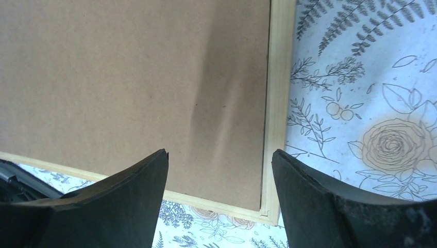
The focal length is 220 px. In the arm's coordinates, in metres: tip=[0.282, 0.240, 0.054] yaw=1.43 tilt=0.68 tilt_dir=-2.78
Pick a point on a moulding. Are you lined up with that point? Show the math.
Moulding: pixel (281, 77)
Spot straight below the gripper: (236, 136)
Offset right in the picture ≈ 0.033 m
Offset up in the picture ≈ 0.047 m
Picture right, in the arm's axes = (cos(yaw), sin(yaw)) = (cos(1.43), sin(1.43)) = (0.140, 0.990)
Picture up, in the arm's axes = (-sin(yaw), cos(yaw)) = (-0.990, 0.140)
Move = offset right * picture right + offset up * picture up = 0.033 * (0.140, 0.990) + 0.047 * (-0.990, 0.140) = (-0.042, 0.039) m
Target = tip + move = (0.282, 0.240) + (-0.042, 0.039) = (0.240, 0.279) m
Distance to move = sqrt((-0.042)^2 + 0.039^2) = 0.057 m
Lined up (within 0.02 m)? 0.057 >= 0.02, so no
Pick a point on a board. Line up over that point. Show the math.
Board: pixel (128, 67)
Spot straight below the gripper: (236, 136)
Offset right in the picture ≈ -0.100 m
Offset up in the picture ≈ 0.055 m
Picture right, in the arm's axes = (cos(yaw), sin(yaw)) = (cos(1.43), sin(1.43)) = (0.140, 0.990)
Picture up, in the arm's axes = (-sin(yaw), cos(yaw)) = (-0.990, 0.140)
Move = offset right * picture right + offset up * picture up = -0.100 * (0.140, 0.990) + 0.055 * (-0.990, 0.140) = (-0.068, -0.091) m
Target = tip + move = (0.282, 0.240) + (-0.068, -0.091) = (0.214, 0.149) m
Distance to move = sqrt((-0.068)^2 + (-0.091)^2) = 0.114 m
Lined up before the move (within 0.02 m)? 0.114 >= 0.02, so no
